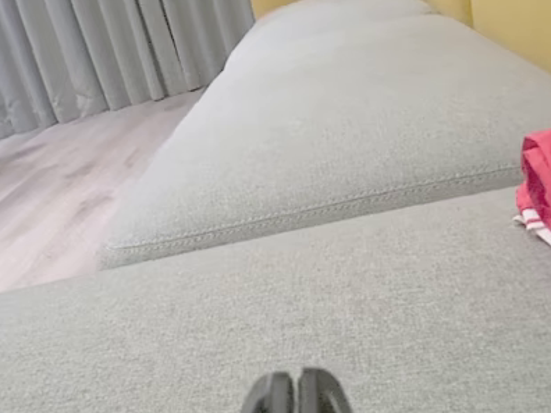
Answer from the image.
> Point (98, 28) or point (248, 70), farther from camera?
point (98, 28)
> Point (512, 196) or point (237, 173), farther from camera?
point (237, 173)
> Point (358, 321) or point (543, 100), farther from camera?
point (543, 100)
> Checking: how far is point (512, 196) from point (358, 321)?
approx. 18 centimetres
